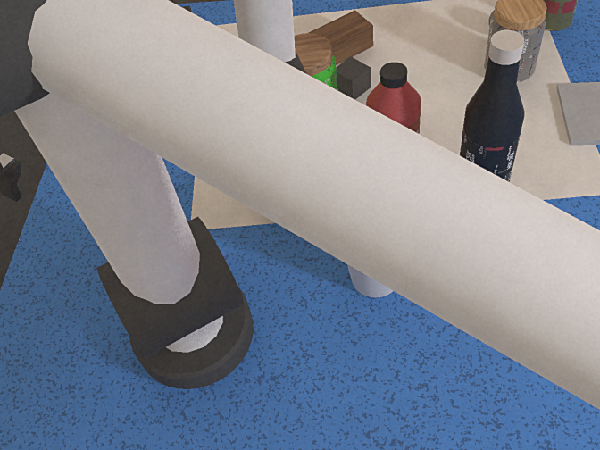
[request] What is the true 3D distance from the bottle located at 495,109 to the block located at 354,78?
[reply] About 10.9 inches apart.
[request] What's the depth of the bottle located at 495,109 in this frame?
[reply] About 26.4 inches.
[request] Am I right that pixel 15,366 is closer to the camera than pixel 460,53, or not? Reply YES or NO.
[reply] YES
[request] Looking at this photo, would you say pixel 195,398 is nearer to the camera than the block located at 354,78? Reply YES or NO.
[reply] YES
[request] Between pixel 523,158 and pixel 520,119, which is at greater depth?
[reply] Pixel 523,158 is further.
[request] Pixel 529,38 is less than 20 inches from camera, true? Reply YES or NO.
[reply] NO
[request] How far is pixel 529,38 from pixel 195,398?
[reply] Just about 23.8 inches.
